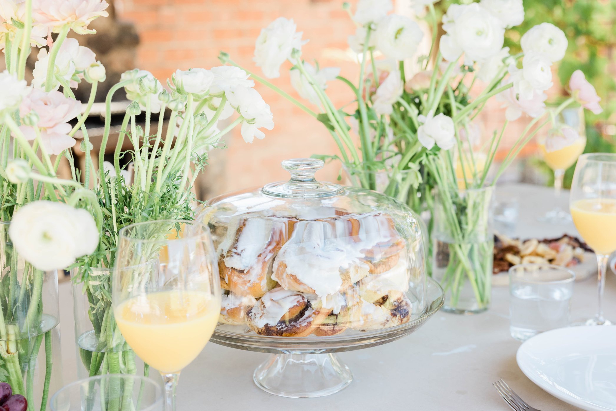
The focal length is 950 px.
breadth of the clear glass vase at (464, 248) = 8.5 centimetres.
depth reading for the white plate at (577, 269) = 148.9 centimetres.
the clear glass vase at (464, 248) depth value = 135.5 centimetres.
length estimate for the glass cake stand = 27.5 centimetres.
